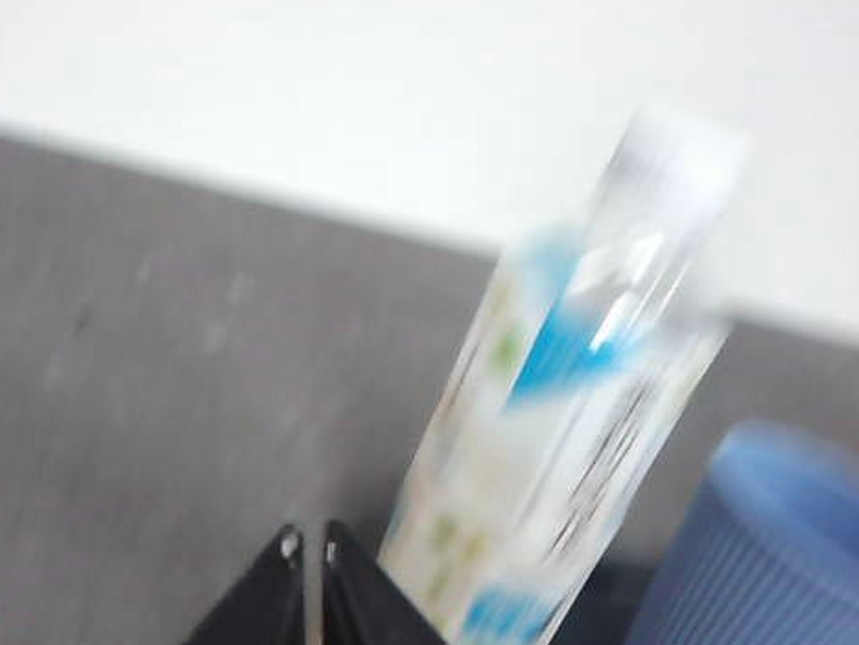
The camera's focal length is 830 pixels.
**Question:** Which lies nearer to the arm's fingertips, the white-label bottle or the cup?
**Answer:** white-label bottle

